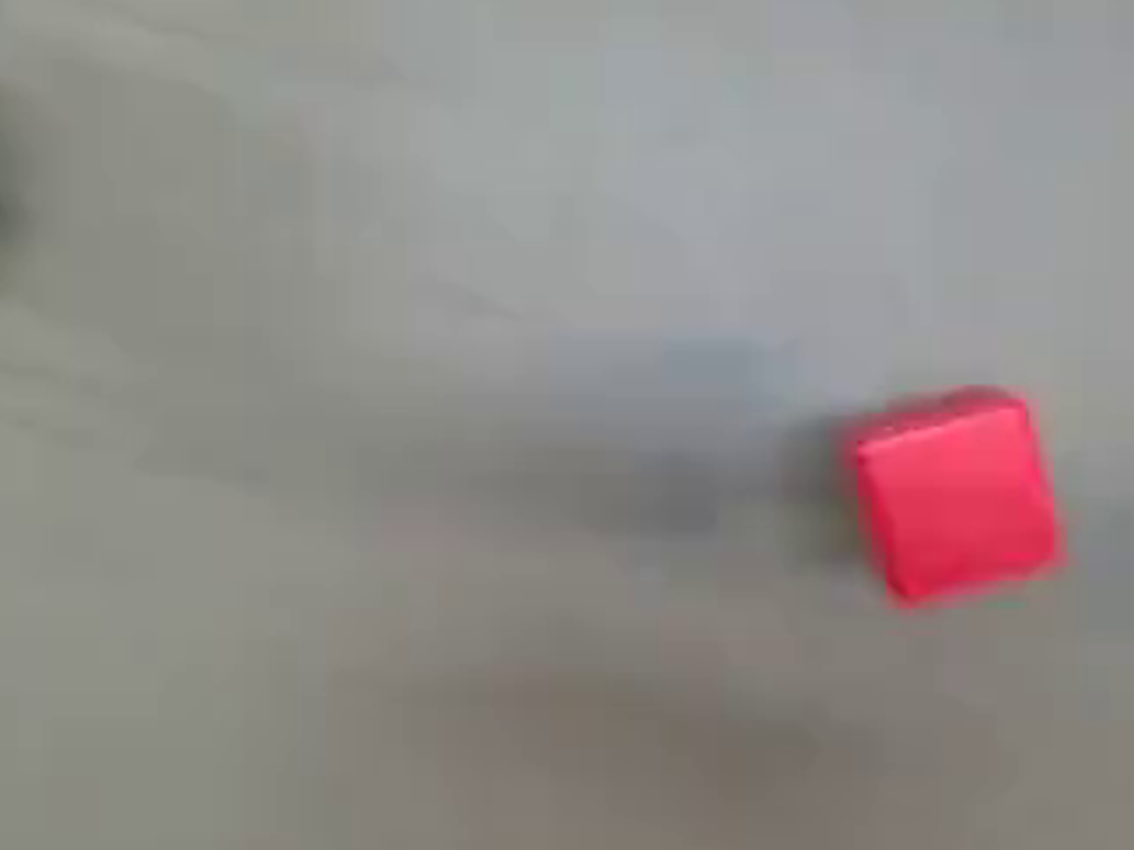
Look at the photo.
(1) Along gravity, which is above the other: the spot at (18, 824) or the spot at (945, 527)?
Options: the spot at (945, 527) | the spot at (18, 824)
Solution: the spot at (945, 527)
